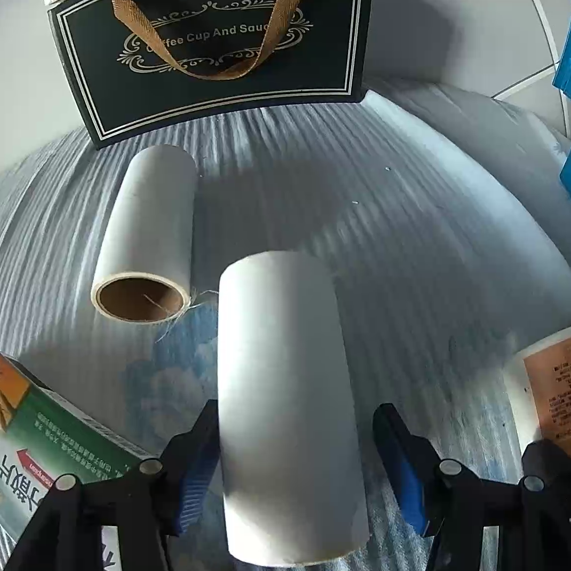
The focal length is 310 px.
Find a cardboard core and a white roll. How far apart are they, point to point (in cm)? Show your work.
Cardboard core: at (149, 238), depth: about 11.6 cm
White roll: at (288, 406), depth: about 8.6 cm
Difference in the image plane: about 8.6 cm
Depth difference = 11.6 - 8.6 = 3.0 cm
Total distance = sqrt(difference in the image plane^2 + depth difference^2) = sqrt(8.6^2 + 3.0^2) = 9.1 cm
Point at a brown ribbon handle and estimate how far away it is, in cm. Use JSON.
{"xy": [221, 75], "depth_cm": 19.2}
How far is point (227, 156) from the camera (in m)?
0.199
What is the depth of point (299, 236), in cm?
16.3
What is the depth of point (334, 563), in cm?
9.7
